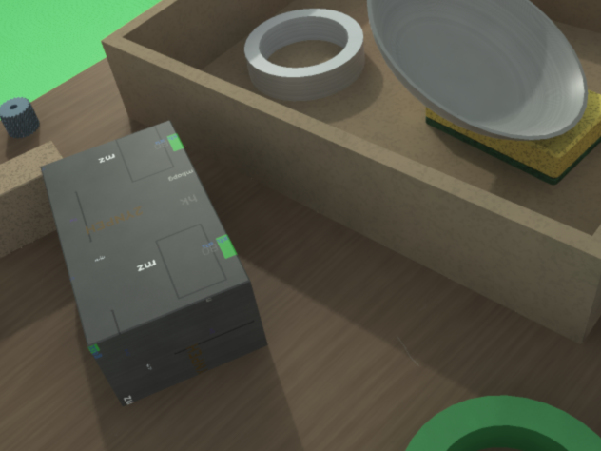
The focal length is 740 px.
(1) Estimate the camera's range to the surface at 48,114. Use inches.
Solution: 25.3 inches
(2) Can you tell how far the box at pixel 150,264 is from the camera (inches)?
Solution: 16.6 inches
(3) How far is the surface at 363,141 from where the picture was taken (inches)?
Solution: 17.9 inches
